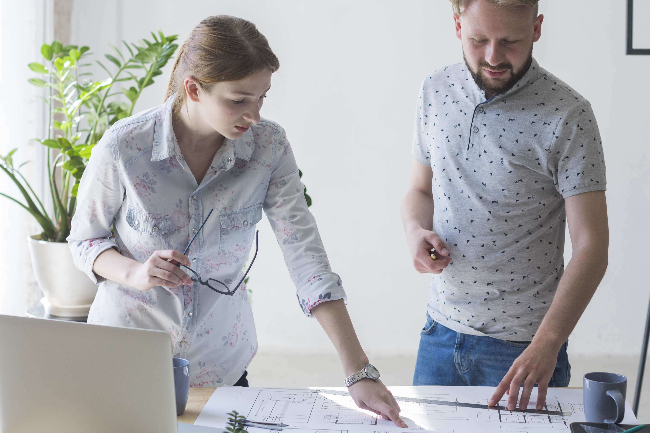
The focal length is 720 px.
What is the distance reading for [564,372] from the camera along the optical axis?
1.69 m

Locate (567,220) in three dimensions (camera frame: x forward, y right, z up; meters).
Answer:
(1.57, 0.53, -0.01)

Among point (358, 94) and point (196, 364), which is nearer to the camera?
point (196, 364)

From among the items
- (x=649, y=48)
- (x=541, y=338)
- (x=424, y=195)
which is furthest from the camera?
(x=649, y=48)

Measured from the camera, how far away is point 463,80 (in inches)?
68.1

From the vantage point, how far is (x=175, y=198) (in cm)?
155

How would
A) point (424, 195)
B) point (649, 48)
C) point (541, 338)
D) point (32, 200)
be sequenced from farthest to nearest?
point (649, 48) > point (32, 200) > point (424, 195) > point (541, 338)

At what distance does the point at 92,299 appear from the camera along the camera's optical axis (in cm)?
248

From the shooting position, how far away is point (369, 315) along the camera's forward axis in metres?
4.11

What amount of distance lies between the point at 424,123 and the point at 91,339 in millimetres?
1006

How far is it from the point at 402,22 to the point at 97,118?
1.90 m

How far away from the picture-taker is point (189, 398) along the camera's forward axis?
1.50 m

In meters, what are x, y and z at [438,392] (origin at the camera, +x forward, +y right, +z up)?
(1.55, 0.24, -0.37)

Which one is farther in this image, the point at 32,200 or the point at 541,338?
the point at 32,200

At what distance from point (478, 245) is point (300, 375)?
2.34 meters

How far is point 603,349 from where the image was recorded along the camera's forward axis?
13.4 feet

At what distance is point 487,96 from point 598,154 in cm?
28

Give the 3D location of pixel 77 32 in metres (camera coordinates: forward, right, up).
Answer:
(3.96, -1.38, 1.02)

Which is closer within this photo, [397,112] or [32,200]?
[32,200]

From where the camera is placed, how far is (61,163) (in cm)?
271

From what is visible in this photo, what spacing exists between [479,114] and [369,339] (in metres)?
2.66

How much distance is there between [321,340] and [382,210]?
832mm

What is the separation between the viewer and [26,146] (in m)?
3.20
